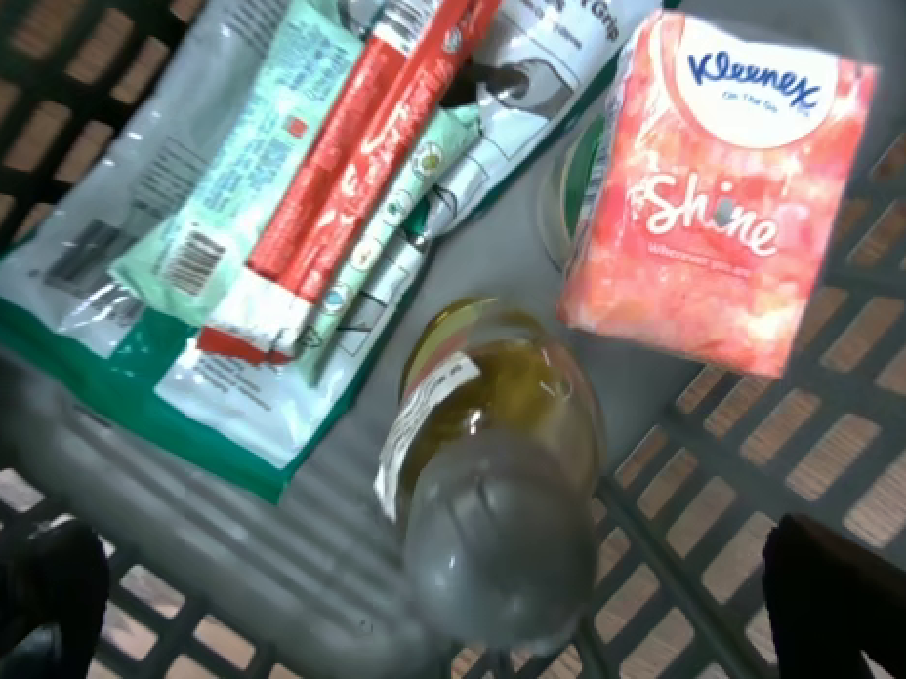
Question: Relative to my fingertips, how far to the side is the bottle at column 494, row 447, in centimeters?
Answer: right: 1

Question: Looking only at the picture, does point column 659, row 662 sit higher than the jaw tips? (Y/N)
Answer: N

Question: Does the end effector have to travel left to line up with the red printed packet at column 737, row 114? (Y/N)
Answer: N

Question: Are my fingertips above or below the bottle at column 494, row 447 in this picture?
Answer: below

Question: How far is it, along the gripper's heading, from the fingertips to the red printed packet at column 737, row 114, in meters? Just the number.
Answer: 0.07

